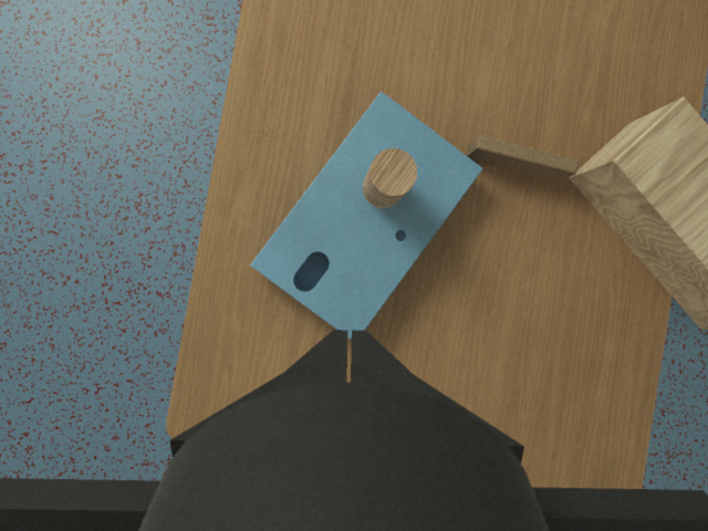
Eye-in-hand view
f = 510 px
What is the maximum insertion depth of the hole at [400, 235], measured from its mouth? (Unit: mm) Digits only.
5

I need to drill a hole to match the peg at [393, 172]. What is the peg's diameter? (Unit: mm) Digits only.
23

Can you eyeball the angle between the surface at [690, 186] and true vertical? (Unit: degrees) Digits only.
90

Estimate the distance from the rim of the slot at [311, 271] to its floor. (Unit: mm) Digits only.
16

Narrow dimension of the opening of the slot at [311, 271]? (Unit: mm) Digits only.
14

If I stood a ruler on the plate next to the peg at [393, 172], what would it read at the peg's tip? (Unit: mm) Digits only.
48

